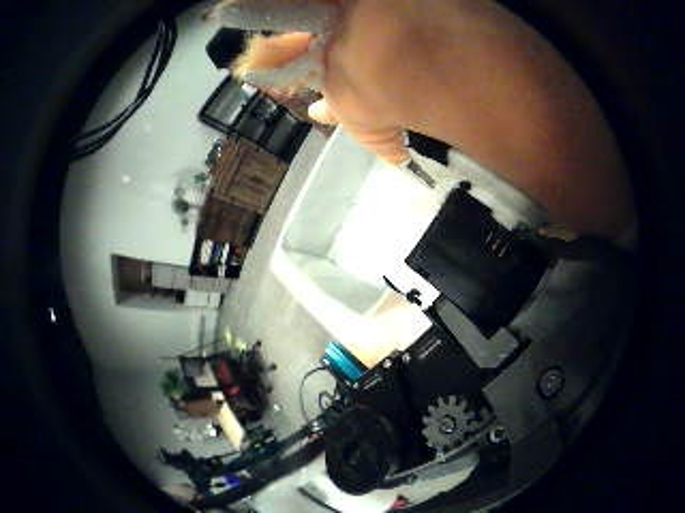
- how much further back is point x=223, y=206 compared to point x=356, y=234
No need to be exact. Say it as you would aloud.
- One hundred thirty-four centimetres.
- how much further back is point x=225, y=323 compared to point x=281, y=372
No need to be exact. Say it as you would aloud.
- One hundred three centimetres.
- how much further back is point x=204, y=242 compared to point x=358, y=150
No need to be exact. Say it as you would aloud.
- One hundred forty-seven centimetres.
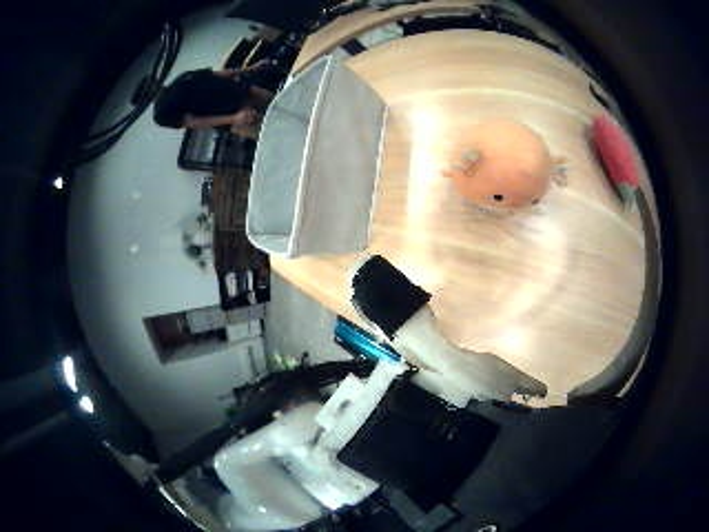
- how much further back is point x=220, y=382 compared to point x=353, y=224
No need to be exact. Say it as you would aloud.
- Two hundred twelve centimetres.
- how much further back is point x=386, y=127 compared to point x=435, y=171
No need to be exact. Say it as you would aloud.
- Four centimetres.
